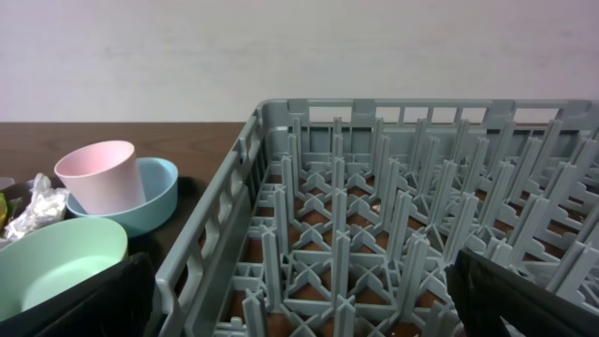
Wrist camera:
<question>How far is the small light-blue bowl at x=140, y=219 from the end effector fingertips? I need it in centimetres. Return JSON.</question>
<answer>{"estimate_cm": 29.4}</answer>
